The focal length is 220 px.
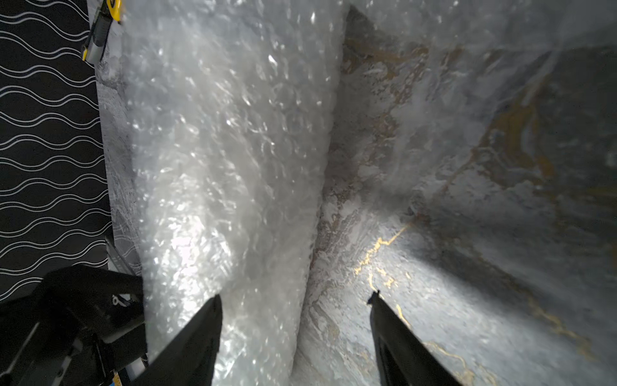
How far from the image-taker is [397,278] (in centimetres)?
12.0

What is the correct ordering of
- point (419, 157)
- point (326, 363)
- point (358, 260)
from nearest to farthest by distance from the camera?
point (419, 157) → point (358, 260) → point (326, 363)

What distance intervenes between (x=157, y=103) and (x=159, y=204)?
0.043 meters

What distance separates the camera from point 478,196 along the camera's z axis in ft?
0.310

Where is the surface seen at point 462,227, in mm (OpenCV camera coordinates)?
(75, 16, 99)

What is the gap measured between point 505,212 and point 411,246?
40 mm

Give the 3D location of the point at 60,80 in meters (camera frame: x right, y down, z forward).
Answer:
(-0.487, -0.208, 0.438)

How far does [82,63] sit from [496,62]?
680mm

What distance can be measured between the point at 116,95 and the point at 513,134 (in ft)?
1.628

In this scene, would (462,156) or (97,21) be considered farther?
(97,21)

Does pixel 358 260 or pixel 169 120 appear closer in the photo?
pixel 169 120

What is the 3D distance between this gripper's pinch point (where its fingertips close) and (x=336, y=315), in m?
0.066

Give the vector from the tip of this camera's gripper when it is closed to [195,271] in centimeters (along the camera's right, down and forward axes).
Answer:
(-5.2, -1.3, 1.3)

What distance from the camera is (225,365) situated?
0.119 m

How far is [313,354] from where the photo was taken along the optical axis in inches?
6.51

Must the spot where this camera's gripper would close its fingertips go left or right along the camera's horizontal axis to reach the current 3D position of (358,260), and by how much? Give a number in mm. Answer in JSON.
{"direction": "right", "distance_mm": 36}

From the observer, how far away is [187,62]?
0.268 feet

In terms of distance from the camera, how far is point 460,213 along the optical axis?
99mm

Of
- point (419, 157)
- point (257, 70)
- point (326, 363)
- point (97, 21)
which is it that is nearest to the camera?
point (257, 70)

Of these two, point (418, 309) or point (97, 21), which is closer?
point (418, 309)

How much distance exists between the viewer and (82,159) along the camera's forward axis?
49.1 cm

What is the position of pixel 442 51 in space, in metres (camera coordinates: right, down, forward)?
(0.063, -0.057, 0.095)

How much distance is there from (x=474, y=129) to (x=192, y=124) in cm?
11.8

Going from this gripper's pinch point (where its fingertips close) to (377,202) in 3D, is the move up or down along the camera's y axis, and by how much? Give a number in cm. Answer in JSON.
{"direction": "up", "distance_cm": 4.4}

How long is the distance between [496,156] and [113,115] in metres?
0.519

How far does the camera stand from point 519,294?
0.091 m

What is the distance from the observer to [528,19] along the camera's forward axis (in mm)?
79
